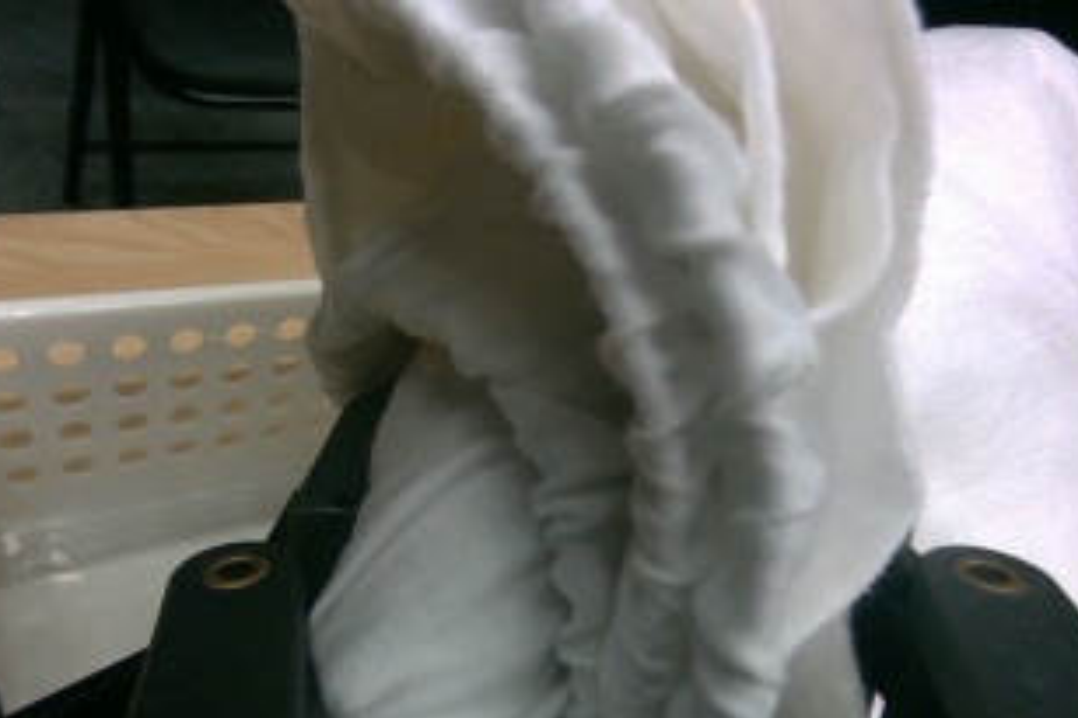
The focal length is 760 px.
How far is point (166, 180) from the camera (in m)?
1.216
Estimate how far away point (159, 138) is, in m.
1.257
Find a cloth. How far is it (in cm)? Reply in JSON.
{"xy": [617, 176], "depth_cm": 5.9}
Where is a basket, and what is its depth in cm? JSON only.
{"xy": [82, 436], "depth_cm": 21.9}
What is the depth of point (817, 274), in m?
0.065
